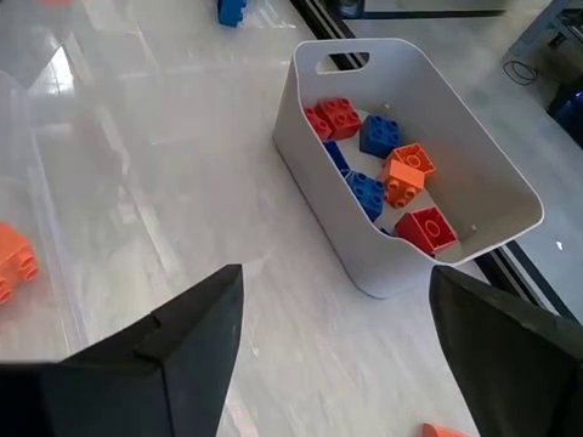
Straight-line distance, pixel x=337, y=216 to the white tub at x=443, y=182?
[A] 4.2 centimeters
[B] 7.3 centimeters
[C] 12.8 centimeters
C

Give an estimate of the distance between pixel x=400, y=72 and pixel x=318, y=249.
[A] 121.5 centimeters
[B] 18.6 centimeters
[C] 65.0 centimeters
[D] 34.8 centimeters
B

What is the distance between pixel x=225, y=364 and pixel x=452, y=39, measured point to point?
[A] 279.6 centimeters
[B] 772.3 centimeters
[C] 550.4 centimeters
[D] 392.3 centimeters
A

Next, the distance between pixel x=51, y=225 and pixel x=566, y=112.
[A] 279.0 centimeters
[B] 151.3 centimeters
A

